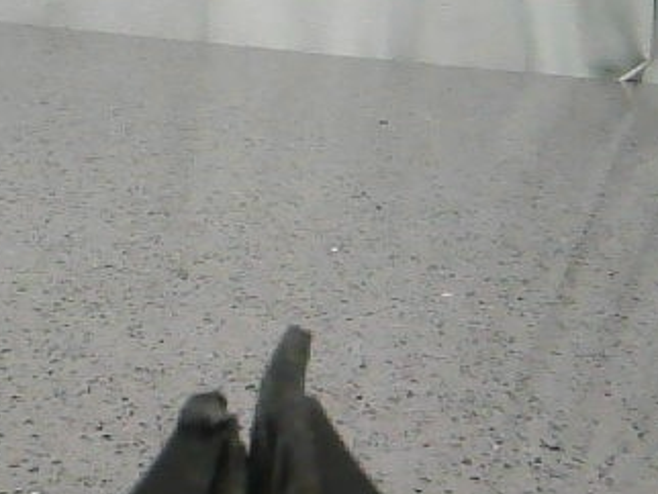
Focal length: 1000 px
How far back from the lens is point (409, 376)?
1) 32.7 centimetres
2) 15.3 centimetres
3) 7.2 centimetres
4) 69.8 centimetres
1)

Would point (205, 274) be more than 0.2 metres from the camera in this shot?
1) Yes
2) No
1)

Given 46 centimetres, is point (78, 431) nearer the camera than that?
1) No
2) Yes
2)

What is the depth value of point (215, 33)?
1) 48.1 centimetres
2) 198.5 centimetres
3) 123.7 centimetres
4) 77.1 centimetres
4)

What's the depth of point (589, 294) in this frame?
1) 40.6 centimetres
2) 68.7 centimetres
1)

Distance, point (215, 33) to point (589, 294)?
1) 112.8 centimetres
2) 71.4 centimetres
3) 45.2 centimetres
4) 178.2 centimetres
3)

